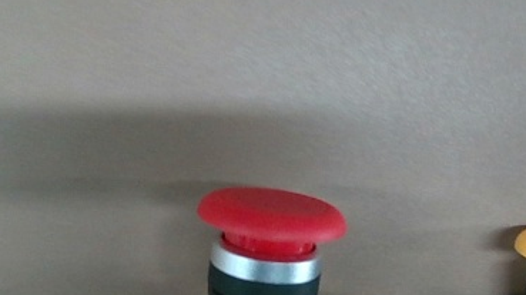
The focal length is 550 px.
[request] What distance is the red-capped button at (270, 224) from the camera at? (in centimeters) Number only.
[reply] 13.4
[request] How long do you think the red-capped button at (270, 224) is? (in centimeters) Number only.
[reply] 3.6
